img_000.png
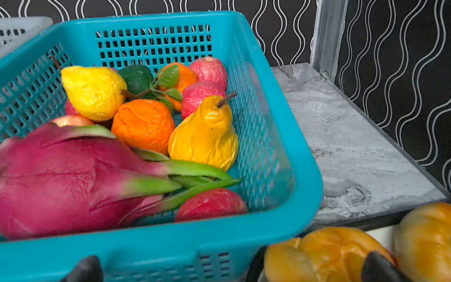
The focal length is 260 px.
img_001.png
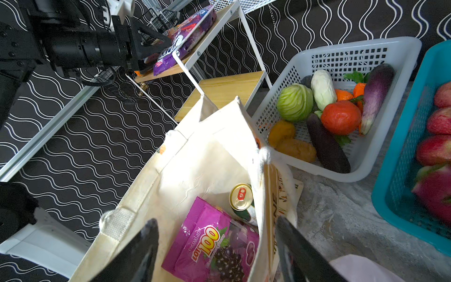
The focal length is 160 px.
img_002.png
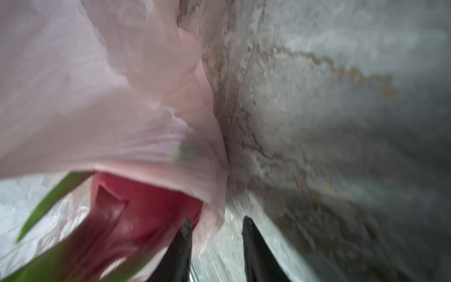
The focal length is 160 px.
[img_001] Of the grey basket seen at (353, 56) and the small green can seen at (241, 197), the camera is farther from the grey basket.
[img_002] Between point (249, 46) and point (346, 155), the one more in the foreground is point (346, 155).
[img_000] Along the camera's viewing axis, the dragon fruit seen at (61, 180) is 18 centimeters out.
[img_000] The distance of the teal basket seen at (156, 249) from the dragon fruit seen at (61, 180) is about 11 centimeters.
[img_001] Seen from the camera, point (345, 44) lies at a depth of 42 centimeters.
